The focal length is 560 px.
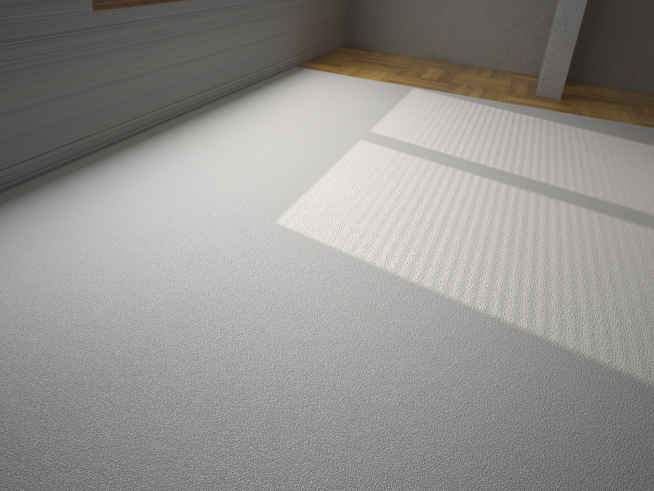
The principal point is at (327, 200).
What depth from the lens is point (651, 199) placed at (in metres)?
2.91

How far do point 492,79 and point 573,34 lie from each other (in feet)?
2.88

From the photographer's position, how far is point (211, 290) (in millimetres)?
1838

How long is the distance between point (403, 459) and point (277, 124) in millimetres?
2456

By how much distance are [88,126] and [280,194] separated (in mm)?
1004

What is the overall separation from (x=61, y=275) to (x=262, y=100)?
92.1 inches

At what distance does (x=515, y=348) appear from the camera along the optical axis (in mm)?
1710

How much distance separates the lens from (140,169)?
267 cm

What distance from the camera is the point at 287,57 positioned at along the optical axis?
4798 millimetres

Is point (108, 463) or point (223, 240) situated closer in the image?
point (108, 463)

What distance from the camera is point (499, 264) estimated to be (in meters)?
2.16

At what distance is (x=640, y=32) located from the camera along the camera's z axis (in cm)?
521

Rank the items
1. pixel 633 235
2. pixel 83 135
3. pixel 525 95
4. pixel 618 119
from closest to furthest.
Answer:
pixel 633 235
pixel 83 135
pixel 618 119
pixel 525 95

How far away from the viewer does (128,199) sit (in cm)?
237

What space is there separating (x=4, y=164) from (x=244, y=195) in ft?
3.22

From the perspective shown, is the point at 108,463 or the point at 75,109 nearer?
the point at 108,463

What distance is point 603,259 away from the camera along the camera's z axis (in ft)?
7.46

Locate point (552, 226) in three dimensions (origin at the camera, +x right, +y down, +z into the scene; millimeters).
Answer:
(1001, 117, 2510)

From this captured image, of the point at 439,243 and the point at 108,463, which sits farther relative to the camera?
the point at 439,243

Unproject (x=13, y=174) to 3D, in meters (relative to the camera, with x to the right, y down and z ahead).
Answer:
(-1.31, -0.11, 2.36)

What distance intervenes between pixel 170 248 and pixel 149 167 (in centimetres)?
77

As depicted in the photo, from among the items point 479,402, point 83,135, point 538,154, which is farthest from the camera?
point 538,154

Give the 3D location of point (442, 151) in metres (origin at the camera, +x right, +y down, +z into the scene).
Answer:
(0.67, -0.28, 3.29)
